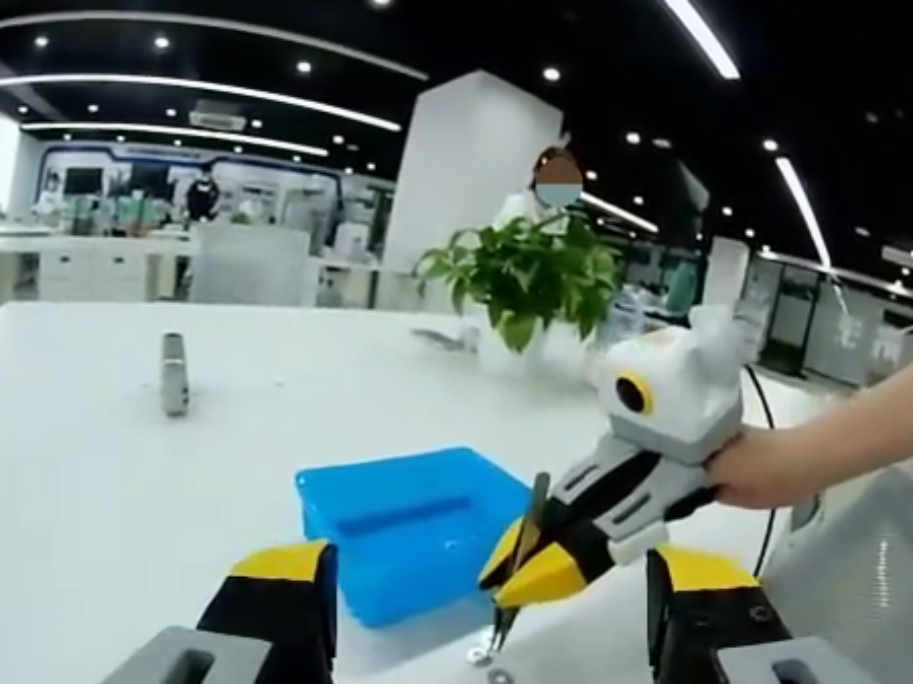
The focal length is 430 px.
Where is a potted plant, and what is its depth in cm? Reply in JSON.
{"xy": [538, 279], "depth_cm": 75.4}
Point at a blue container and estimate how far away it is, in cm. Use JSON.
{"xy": [416, 524], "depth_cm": 33.1}
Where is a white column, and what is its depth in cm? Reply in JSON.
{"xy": [479, 132], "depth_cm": 293.3}
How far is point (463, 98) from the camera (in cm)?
295.4
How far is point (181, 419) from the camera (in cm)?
38.5
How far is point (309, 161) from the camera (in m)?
4.56
